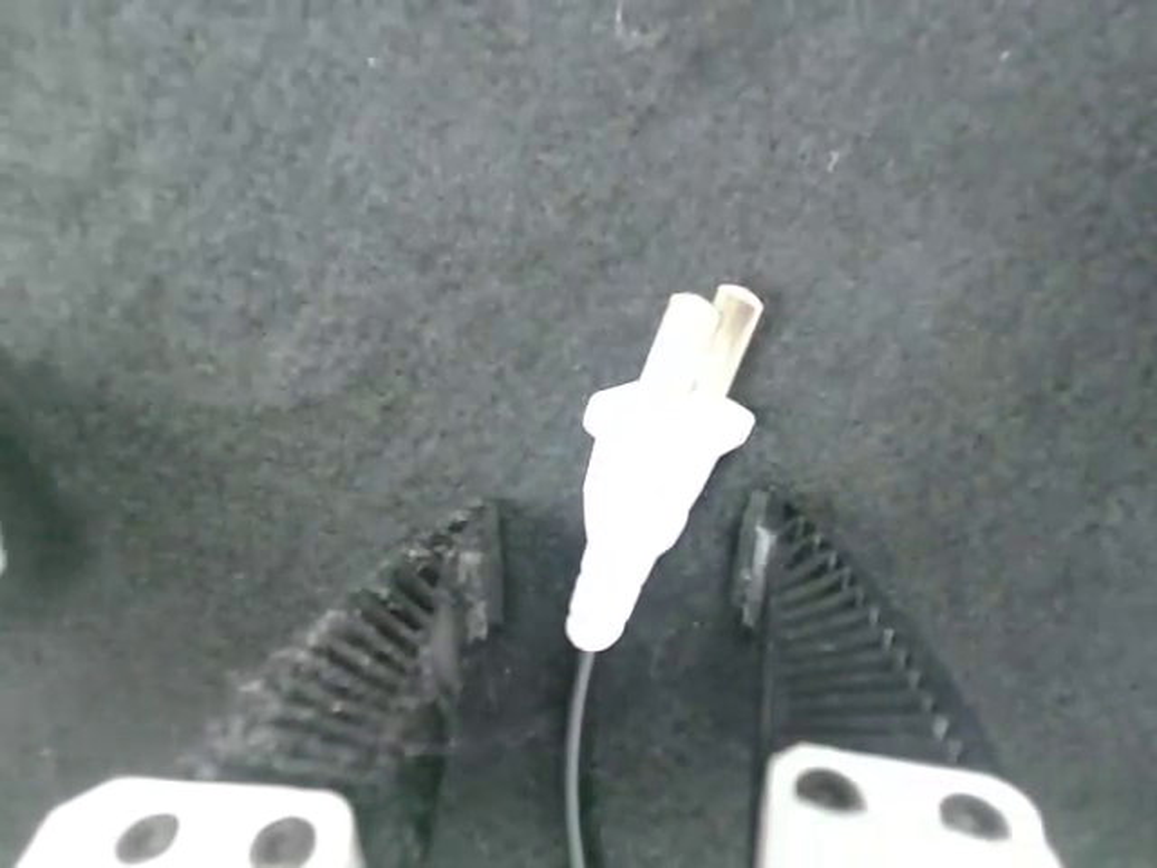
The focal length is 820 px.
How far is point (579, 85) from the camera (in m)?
0.103
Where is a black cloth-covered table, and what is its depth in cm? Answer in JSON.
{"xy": [940, 183], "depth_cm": 10.7}
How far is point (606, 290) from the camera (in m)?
0.111
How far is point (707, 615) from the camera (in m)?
0.126
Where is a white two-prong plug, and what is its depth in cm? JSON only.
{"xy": [667, 452], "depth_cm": 10.5}
